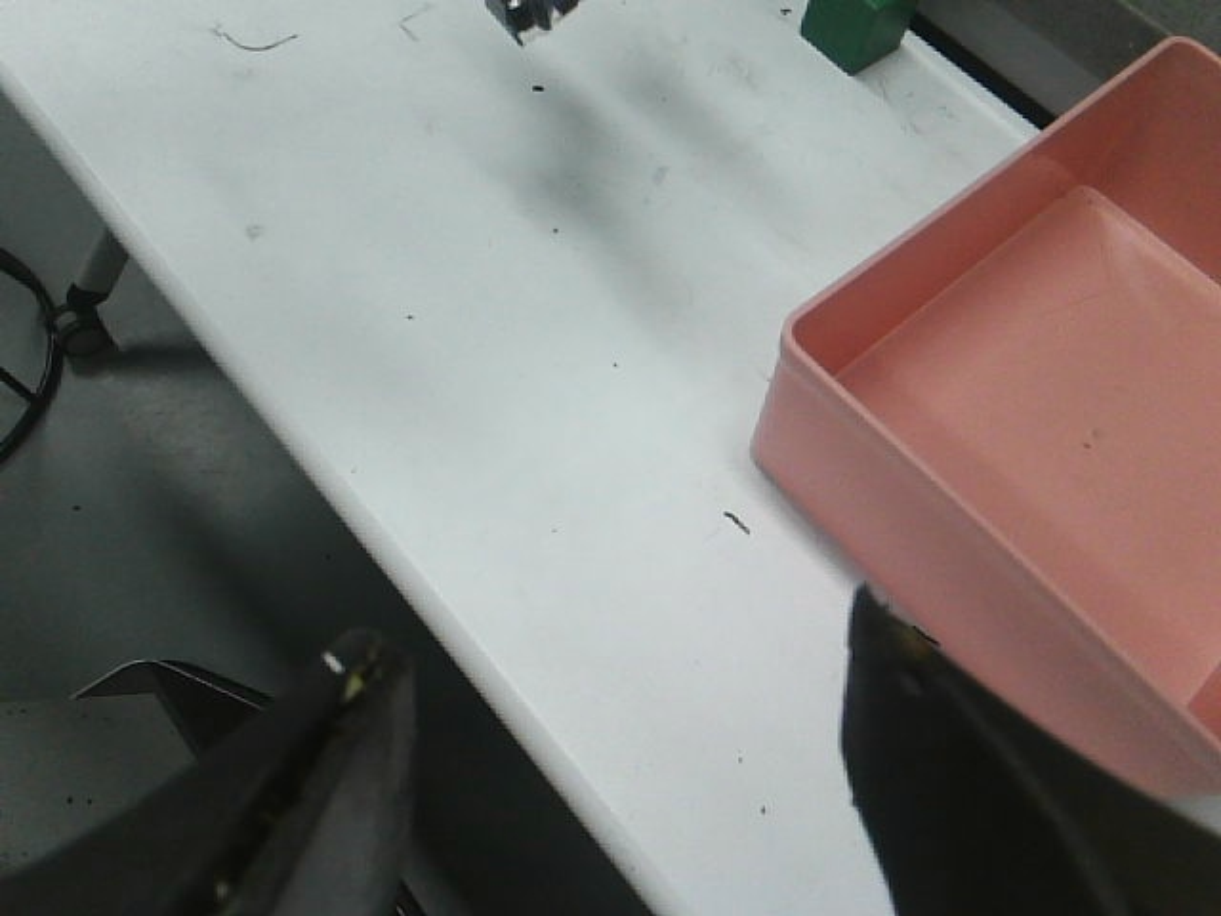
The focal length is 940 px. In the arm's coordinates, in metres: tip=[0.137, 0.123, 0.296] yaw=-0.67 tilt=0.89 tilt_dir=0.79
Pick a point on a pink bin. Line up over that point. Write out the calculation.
Pink bin: at (994, 405)
Going straight down, the gripper lands at: (530, 893)
Offset right in the image ≈ 0.230 m
Offset up in the image ≈ 0.223 m
Image right, in the arm's axes = (cos(yaw), sin(yaw)) = (cos(-0.67), sin(-0.67)) = (0.784, -0.621)
Image up, in the arm's axes = (-sin(yaw), cos(yaw)) = (0.621, 0.784)
Move = offset right × image right + offset up × image up = 0.230 × (0.784, -0.621) + 0.223 × (0.621, 0.784) = (0.319, 0.032) m
New position = tip + move = (0.137, 0.123) + (0.319, 0.032) = (0.456, 0.155) m
Distance to move = √(0.319² + 0.032²) = 0.321 m
Already lined up (within 0.02 m)? 0.321 ≥ 0.02, so no
